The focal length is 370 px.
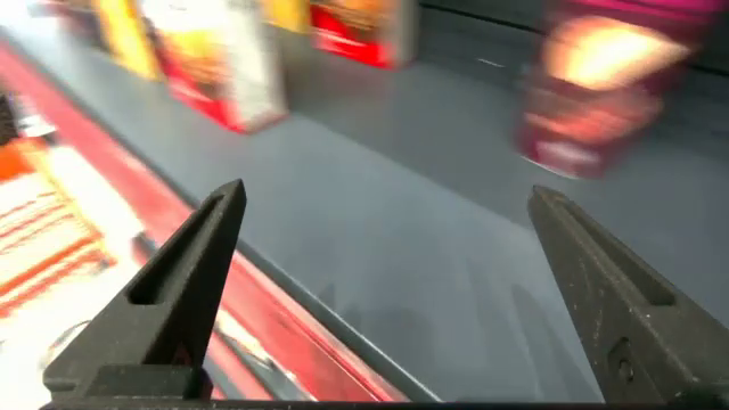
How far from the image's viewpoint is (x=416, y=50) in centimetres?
40.7

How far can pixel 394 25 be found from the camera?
0.394 meters

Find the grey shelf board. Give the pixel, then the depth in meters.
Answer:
(377,216), 0.229 meters

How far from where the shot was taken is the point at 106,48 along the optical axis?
1.332 ft

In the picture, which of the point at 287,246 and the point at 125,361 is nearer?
the point at 125,361

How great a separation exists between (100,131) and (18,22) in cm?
35.3

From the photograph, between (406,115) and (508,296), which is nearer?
(508,296)

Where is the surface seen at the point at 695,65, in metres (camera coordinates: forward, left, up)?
(0.322, -0.286, 0.119)

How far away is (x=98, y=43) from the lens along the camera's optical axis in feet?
1.361

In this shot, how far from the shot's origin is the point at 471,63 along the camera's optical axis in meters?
0.382

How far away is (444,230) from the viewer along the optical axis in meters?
0.220

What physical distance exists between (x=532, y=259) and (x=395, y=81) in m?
0.220

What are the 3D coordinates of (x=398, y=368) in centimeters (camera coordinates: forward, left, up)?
(16.7, -1.5, -7.4)

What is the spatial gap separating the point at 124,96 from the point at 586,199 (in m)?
0.397

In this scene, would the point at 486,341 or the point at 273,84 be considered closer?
the point at 486,341

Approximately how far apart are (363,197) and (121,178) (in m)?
0.213

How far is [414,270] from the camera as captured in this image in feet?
0.660

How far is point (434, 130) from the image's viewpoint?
0.295 meters
